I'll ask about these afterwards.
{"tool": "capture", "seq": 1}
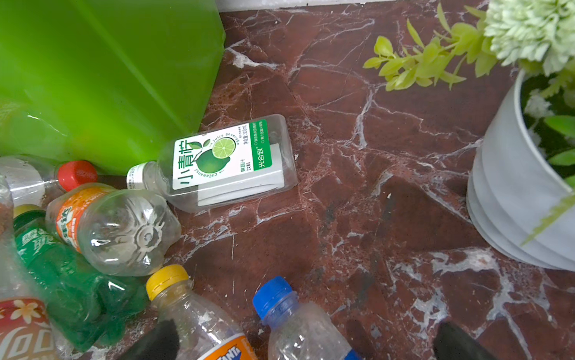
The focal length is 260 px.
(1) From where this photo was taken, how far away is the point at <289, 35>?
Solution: 14.4 in
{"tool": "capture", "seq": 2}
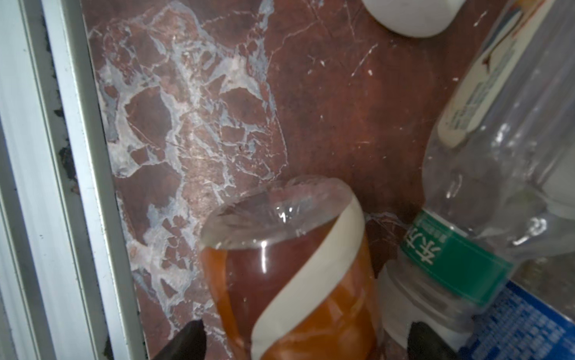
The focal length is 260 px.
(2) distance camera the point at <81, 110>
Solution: 5.2 in
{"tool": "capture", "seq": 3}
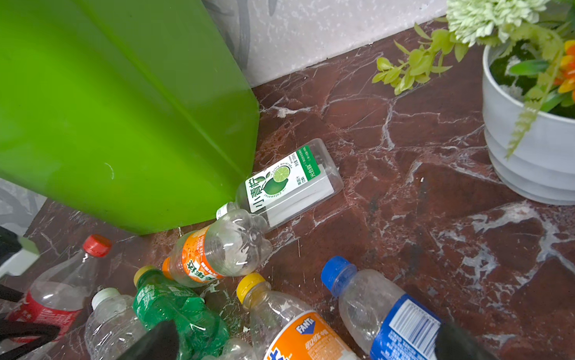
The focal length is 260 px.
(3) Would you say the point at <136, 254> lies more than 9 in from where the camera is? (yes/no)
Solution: yes
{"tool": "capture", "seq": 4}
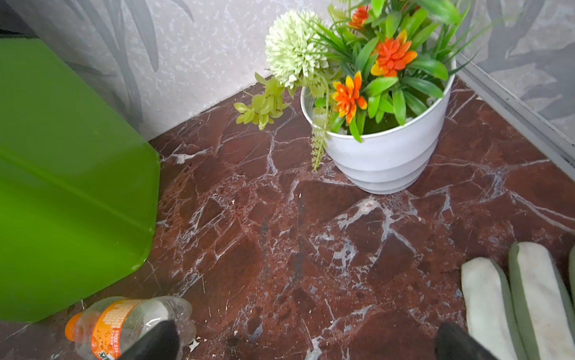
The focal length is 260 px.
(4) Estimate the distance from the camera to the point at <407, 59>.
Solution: 6.7 in
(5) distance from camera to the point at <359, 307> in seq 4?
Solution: 9.5 in
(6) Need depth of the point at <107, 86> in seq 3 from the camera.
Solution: 8.8 in
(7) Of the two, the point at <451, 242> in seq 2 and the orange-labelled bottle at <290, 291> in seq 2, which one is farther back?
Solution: the point at <451, 242> in seq 2
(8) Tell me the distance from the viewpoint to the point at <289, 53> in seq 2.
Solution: 4.9 in
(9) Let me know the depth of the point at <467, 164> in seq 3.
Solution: 10.4 in
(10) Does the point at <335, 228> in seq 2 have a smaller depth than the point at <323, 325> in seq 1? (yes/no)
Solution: yes
